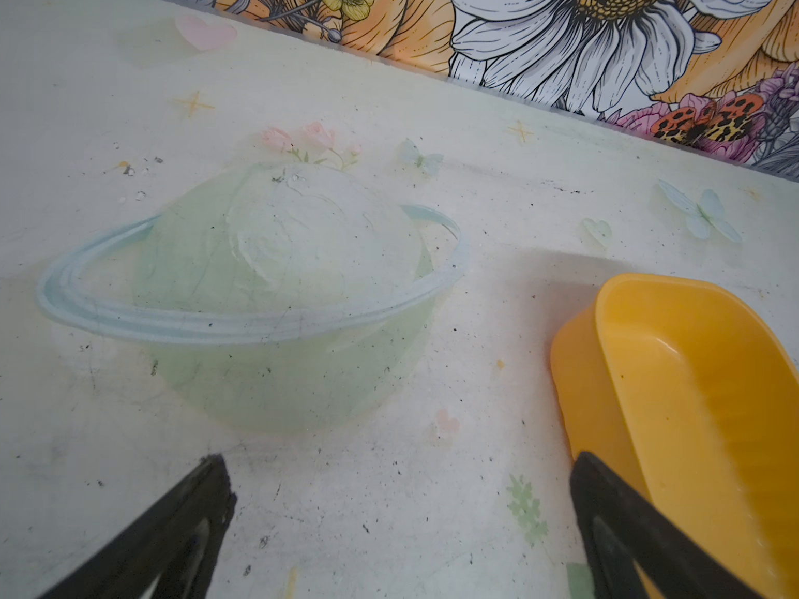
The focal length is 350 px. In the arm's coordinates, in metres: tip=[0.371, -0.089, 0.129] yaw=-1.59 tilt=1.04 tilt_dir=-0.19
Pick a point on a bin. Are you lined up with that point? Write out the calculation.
Bin: at (724, 408)
Where the gripper would land if lowered vertically: (341, 496)
Gap right in the picture ≈ 0.297 m
Gap up in the picture ≈ 0.055 m
Picture right, in the arm's axes = (cos(yaw), sin(yaw)) = (cos(-1.59), sin(-1.59)) = (-0.019, -1.000)
Picture up, in the arm's axes = (-sin(yaw), cos(yaw)) = (1.000, -0.019)
Move = gap right × picture right + gap up × picture up = 0.297 × (-0.019, -1.000) + 0.055 × (1.000, -0.019) = (0.049, -0.298) m
New position = tip + move = (0.371, -0.089) + (0.049, -0.298) = (0.420, -0.387) m
Length of the move = √(0.049² + (-0.298)²) = 0.302 m
Lined up (within 0.02 m)? 0.302 ≥ 0.02, so no
